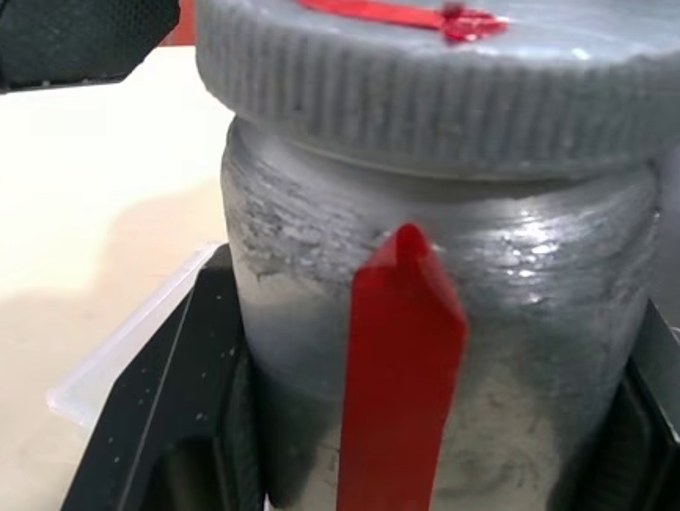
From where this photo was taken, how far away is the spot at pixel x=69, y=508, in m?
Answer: 0.058 m
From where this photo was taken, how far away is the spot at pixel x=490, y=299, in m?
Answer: 0.054 m
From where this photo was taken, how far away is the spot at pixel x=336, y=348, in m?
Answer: 0.059 m
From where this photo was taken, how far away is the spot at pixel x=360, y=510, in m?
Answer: 0.065 m
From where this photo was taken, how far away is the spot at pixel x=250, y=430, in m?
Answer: 0.069 m
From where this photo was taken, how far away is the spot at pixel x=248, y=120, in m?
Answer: 0.056 m
